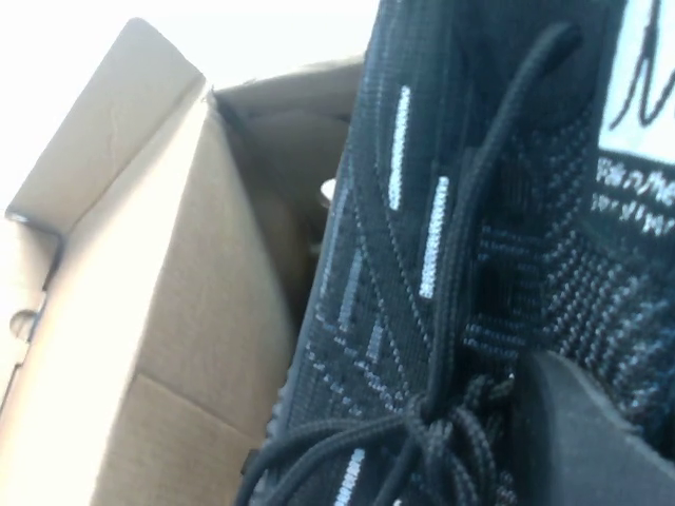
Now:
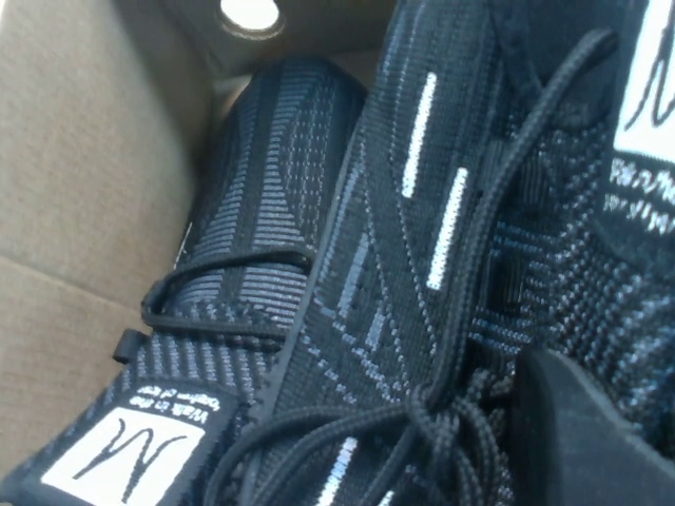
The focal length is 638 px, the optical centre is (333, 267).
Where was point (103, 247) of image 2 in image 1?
[230, 381]
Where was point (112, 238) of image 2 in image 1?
[236, 374]
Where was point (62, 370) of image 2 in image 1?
[198, 485]
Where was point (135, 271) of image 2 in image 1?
[250, 402]
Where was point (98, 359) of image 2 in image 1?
[221, 477]
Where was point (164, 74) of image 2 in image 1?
[276, 241]
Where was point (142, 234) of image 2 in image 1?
[256, 371]
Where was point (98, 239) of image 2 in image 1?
[227, 375]
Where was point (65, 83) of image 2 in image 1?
[214, 253]
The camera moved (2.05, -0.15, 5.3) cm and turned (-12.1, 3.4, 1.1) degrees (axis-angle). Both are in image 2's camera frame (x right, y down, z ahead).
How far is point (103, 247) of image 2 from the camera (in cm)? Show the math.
Same point in image 1: (230, 381)
Lens distortion: small
Corrected for the turn = (230, 381) rotated by (12.1, -3.4, -1.1) degrees = (193, 248)
Shift in x = 193 - 103 = 90 px
Pixels from centre = 193 - 333 = -140 px
Depth = (focal length * move right - pixels from centre * move ahead) / shift = (638 * 2.05 - (-140) * 5.3) / 90 = (1307.9 - (-742)) / 90 = 2049.9 / 90 = 22.8 cm
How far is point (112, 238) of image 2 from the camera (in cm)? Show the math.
Same point in image 1: (236, 374)
Lens distortion: small
Corrected for the turn = (236, 374) rotated by (12.1, -3.4, -1.1) degrees = (199, 241)
Shift in x = 199 - 112 = 87 px
Pixels from centre = 199 - 333 = -134 px
Depth = (focal length * move right - pixels from centre * move ahead) / shift = (638 * 2.05 - (-134) * 5.3) / 87 = (1307.9 - (-710.2)) / 87 = 2018.1 / 87 = 23.2 cm
